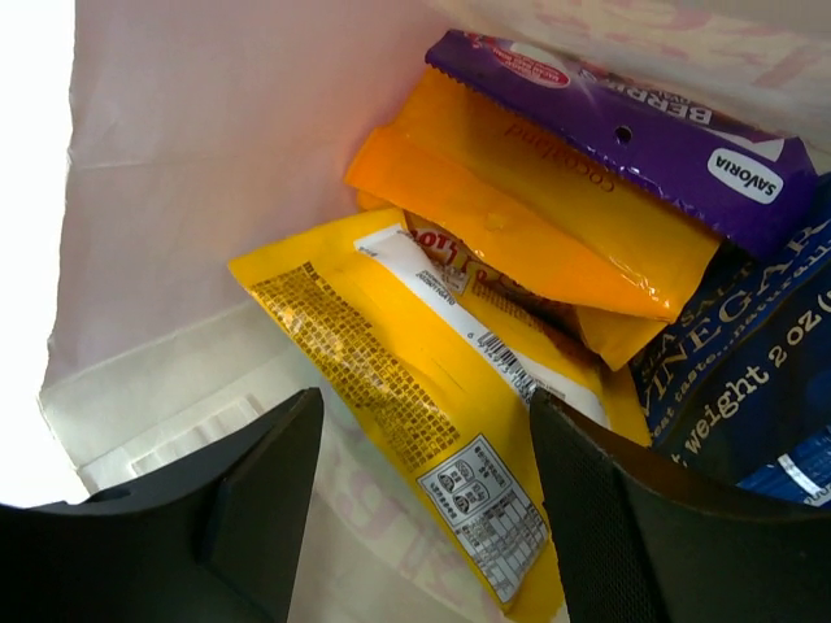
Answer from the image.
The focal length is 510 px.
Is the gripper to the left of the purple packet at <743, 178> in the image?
Yes.
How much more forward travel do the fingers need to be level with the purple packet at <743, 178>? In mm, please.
35 millimetres.
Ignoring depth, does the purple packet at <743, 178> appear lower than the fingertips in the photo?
No.
